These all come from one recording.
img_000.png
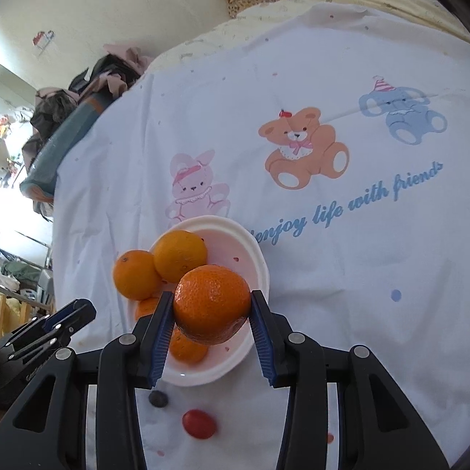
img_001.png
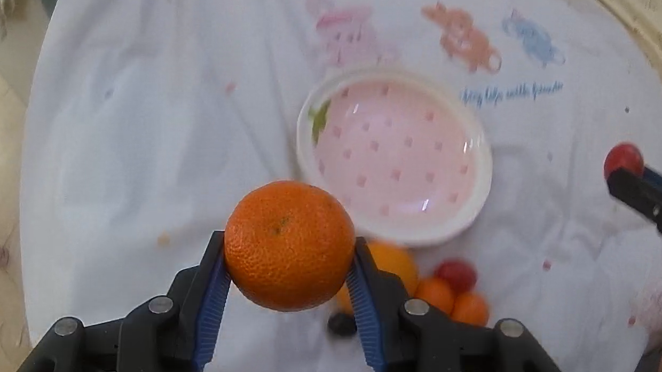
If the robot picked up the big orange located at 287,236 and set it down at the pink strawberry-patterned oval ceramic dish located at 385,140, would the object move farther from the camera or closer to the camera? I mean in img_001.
farther
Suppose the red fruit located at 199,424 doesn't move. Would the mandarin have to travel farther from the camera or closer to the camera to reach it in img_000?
farther
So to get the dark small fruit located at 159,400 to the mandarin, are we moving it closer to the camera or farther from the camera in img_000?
closer
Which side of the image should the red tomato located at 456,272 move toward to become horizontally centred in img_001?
left
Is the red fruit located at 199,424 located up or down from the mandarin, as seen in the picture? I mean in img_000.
down
